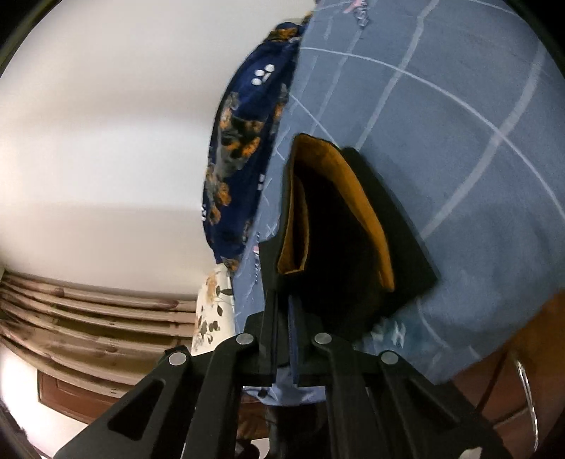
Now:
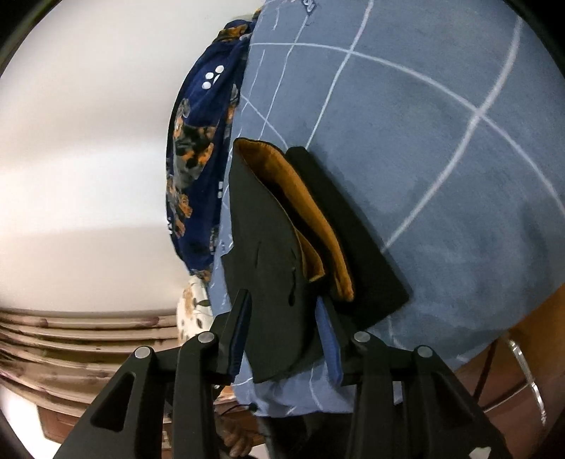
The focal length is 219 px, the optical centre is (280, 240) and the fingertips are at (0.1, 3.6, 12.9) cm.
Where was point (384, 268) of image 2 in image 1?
[421, 260]
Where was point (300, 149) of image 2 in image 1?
[352, 151]
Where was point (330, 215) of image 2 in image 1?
[380, 213]
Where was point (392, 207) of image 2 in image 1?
[429, 207]
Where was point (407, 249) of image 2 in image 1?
[440, 244]
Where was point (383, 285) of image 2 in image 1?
[419, 272]
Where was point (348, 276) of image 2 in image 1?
[391, 270]
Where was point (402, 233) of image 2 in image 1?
[436, 230]
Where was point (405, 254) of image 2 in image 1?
[438, 248]
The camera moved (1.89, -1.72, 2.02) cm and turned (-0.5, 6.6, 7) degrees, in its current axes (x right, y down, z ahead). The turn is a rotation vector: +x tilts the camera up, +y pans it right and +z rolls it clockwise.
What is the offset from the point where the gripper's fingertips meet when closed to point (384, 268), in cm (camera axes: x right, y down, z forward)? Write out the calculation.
Match in image 1: (421, 260)
Lens distortion: too large to triangulate
Estimated depth ~ 12.3 cm
Right of the camera ~ 6.4 cm
Down from the camera ~ 1.7 cm
From the fingertips = (right, down, depth) - fingertips = (6.4, 1.7, 12.3) - (0.1, 3.6, 12.9) = (6.3, -1.9, -0.6) cm
Between the fingers? no
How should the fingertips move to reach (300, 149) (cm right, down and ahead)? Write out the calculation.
Match in image 1: (352, 151)
Lens distortion: too large to triangulate
Estimated depth ~ 18.9 cm
Right of the camera ~ 1.8 cm
Down from the camera ~ -8.3 cm
From the fingertips = (right, down, depth) - fingertips = (1.8, -8.3, 18.9) - (0.1, 3.6, 12.9) = (1.7, -11.9, 6.0) cm
Between the fingers? no
